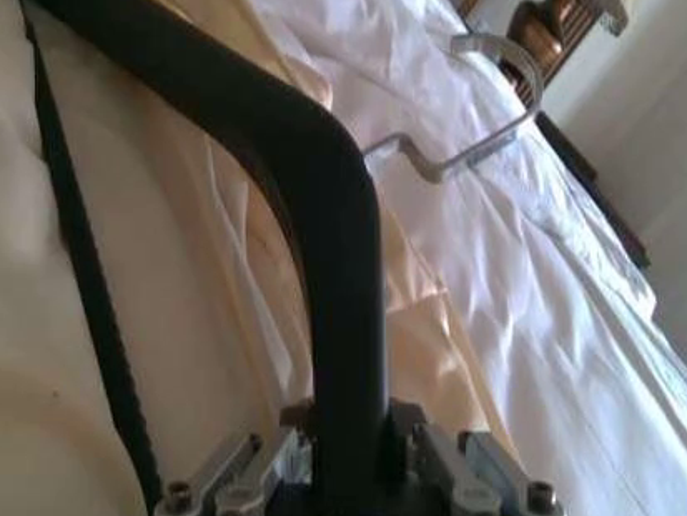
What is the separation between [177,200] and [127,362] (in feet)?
0.25

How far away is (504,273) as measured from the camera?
55.3 cm

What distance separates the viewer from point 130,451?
0.16 metres

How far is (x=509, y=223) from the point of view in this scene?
2.237 feet

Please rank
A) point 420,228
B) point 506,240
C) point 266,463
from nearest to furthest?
point 266,463 → point 420,228 → point 506,240

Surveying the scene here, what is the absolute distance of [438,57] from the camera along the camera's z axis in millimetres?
763

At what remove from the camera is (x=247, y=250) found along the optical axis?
243 millimetres

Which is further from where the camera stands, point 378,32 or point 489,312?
point 378,32

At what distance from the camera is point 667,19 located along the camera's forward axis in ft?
9.24

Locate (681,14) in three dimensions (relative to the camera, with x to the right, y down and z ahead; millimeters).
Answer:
(1726, -939, 2843)

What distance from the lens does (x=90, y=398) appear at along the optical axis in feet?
0.50

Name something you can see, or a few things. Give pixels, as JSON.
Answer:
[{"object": "black hanger", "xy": [190, 85]}]

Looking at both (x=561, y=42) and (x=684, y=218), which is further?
(x=684, y=218)

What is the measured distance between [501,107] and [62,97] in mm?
834

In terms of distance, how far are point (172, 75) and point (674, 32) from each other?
3.32 metres

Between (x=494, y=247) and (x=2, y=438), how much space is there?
0.50 metres

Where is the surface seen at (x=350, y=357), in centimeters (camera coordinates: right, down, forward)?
(0.2, 2.5, 18.4)

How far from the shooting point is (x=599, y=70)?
9.179 ft
